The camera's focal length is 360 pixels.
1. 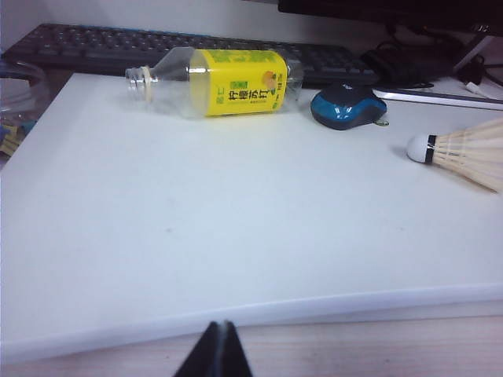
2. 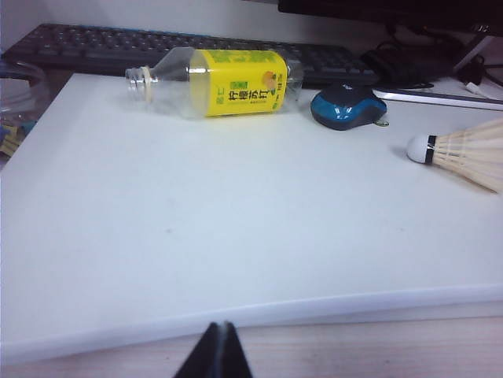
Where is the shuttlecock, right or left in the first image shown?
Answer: right
